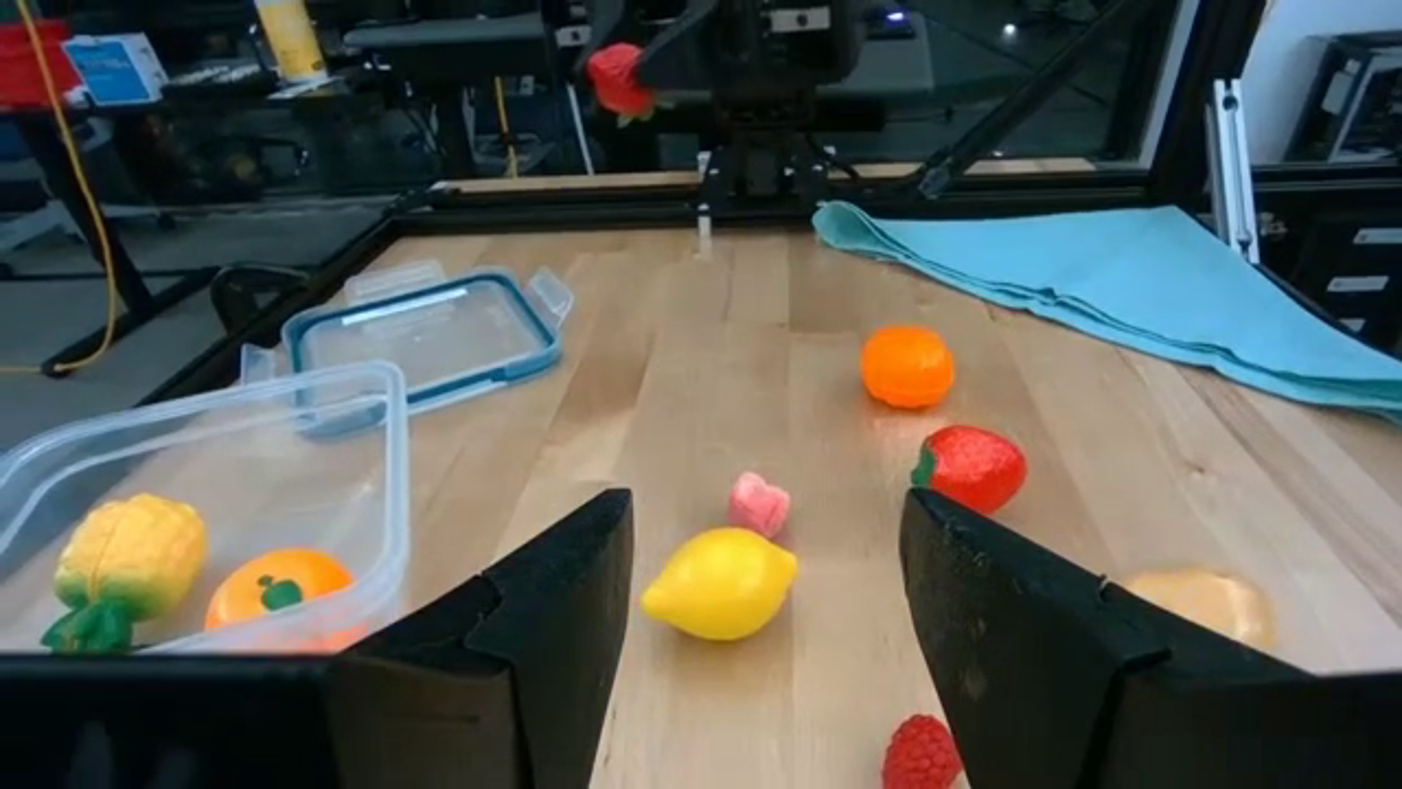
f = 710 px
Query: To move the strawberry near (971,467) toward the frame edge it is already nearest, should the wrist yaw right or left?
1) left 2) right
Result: 1
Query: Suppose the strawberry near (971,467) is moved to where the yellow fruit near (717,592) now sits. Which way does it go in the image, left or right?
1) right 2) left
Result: 2
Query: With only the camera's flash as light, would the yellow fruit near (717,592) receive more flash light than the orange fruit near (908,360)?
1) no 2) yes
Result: 2
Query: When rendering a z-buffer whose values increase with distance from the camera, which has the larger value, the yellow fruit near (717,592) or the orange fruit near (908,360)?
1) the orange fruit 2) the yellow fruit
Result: 1
